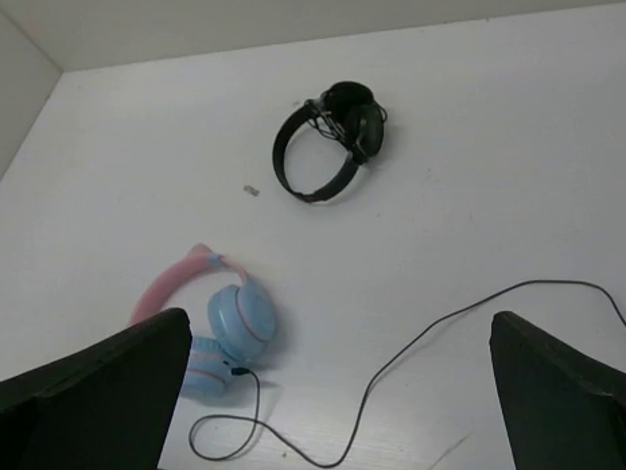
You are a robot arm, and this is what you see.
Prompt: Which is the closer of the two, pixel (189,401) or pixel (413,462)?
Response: pixel (413,462)

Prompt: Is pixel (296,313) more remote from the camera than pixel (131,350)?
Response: yep

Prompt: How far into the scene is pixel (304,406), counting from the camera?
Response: 58.4 cm

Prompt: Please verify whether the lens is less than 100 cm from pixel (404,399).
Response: yep

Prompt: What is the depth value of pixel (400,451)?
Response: 52.1 cm

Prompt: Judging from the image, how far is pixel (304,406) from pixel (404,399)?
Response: 11.3 cm

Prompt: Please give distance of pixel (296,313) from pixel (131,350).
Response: 53.8 cm

